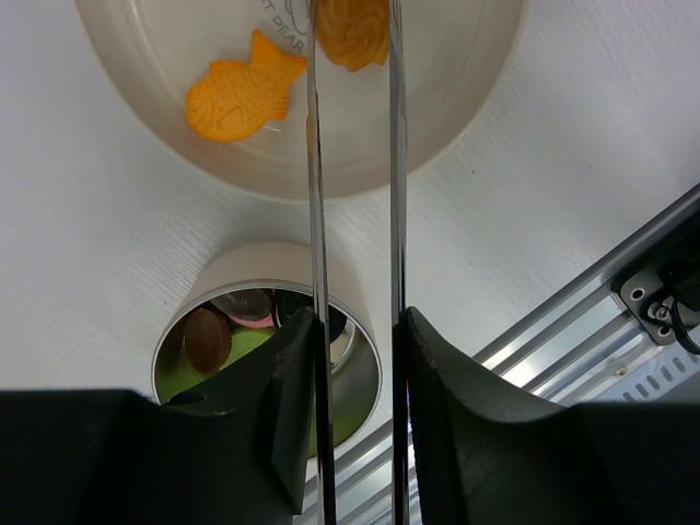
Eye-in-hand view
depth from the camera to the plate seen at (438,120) It's about 22.1 centimeters away.
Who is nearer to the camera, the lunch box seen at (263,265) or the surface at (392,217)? It looks like the lunch box seen at (263,265) is nearer.
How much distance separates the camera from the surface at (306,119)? I'd say 22.3 centimeters.
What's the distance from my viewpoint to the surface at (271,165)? It's 22.7 centimeters away.
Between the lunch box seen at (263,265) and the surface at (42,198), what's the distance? I get 13.3 centimeters.
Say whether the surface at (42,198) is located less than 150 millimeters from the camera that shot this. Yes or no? No.
